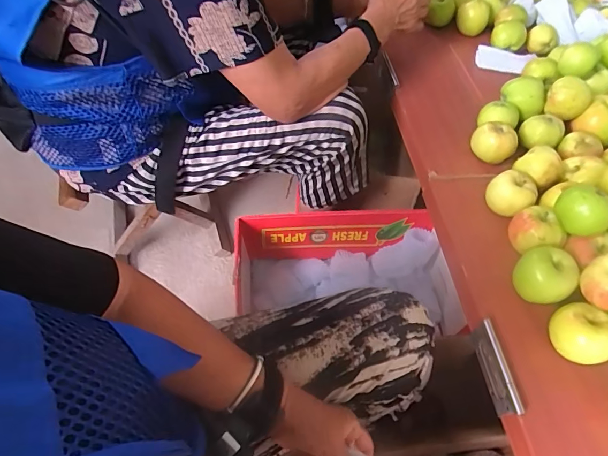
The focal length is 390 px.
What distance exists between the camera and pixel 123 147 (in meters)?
0.592

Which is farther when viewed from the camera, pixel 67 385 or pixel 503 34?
pixel 503 34

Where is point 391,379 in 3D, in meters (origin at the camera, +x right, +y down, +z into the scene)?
(0.096, 0.167, 0.430)

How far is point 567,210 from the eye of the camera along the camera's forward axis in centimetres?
47.8

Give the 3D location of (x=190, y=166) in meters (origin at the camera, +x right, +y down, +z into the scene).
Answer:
(-0.180, -0.097, 0.620)

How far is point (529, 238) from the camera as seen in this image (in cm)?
49.7

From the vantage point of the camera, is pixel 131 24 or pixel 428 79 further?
pixel 428 79

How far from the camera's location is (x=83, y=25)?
1.519 ft

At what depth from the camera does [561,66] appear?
2.256 feet

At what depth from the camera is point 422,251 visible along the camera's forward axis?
747 mm

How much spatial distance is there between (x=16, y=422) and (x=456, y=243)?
1.660 ft

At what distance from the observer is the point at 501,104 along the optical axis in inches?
25.10

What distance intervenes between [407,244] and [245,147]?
36.5 centimetres

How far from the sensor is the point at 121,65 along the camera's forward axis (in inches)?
19.79

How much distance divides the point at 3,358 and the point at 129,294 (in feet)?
0.493

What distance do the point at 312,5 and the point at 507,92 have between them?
0.400m

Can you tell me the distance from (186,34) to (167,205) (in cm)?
29.7

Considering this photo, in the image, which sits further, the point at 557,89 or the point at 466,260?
the point at 557,89

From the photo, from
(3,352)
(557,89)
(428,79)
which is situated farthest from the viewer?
(428,79)

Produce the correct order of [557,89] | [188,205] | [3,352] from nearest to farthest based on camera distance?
[3,352] < [557,89] < [188,205]

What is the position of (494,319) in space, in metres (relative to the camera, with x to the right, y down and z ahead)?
(0.239, 0.114, 0.489)

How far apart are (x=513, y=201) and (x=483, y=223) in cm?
4.8

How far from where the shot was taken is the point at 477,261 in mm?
525
